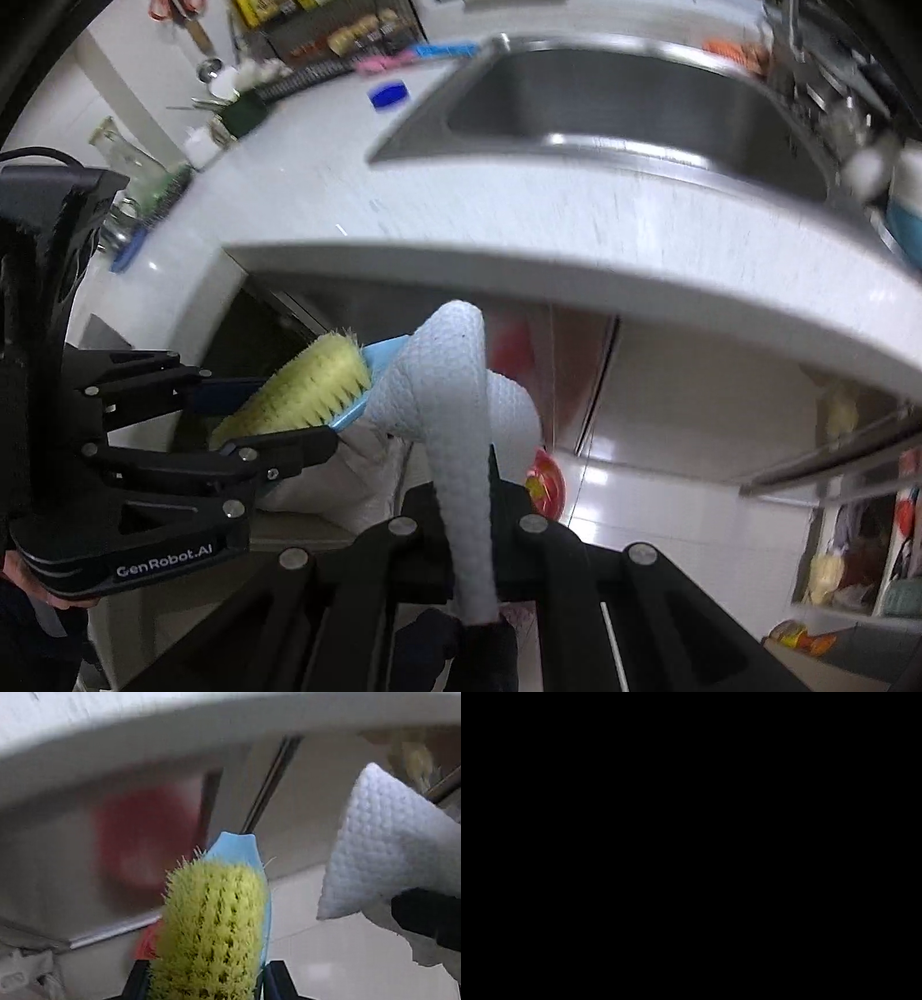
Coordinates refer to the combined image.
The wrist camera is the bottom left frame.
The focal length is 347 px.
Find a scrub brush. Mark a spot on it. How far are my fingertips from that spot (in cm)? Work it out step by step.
Where the fingertips would meet: pixel (206, 968), depth ≈ 13.1 cm
Scrub brush: pixel (205, 985), depth ≈ 9.5 cm
Forward = object depth - fingertip depth = 9.5 - 13.1 = -3.6 cm
Right of the fingertips ≈ 0.0 cm
Down from the fingertips ≈ -0.5 cm
Straight-line distance = √(forward² + right² + down²) = √((-3.6)² + 0.0² + (-0.5)²) = 3.6 cm
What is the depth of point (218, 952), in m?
0.099
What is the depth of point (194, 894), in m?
0.104
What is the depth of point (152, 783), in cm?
22.8
